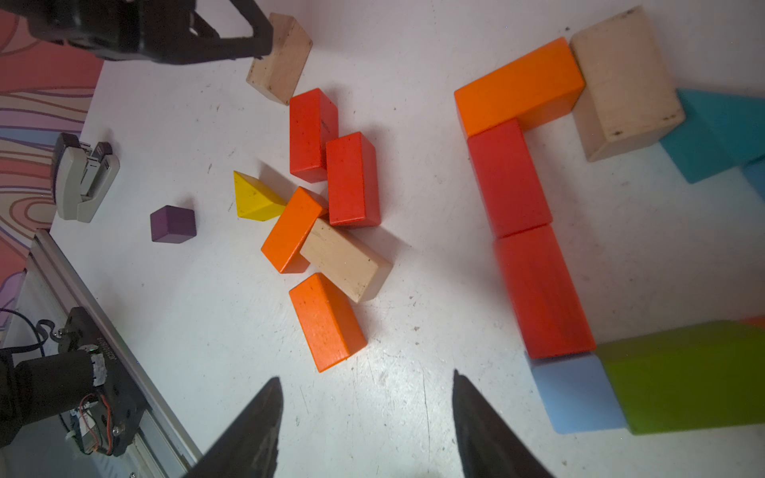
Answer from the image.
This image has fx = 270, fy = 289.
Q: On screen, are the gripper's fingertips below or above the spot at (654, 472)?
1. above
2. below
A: 1
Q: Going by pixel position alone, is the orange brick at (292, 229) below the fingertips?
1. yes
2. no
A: 2
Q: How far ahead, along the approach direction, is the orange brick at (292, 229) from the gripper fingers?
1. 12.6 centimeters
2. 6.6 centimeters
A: 1
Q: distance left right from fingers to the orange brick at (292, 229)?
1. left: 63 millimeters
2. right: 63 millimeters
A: 1
